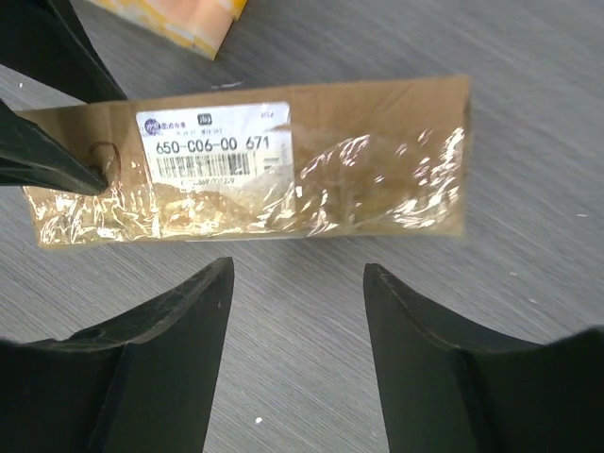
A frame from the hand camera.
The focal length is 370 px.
1. how long is the white label located at <200, 146>
73 mm
2. how far away is the white label located at <200, 146> from the box located at <361, 158>
77 mm
3. In the real world, how wide is the white label located at <200, 146>?
38 mm
4. Give me the depth of the box located at <361, 158>.
170 mm
